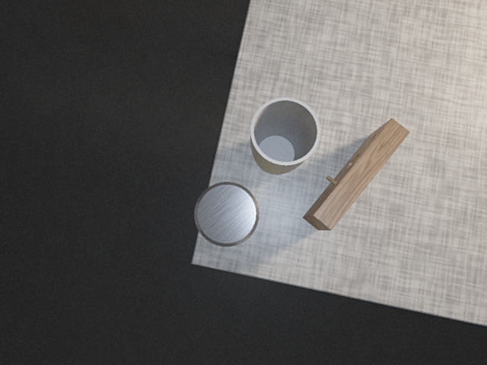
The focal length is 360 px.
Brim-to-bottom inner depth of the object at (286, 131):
12.1 centimeters
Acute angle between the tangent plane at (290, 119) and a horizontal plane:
87°
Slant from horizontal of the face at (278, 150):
0°
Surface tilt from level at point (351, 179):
0°
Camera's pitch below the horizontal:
82°
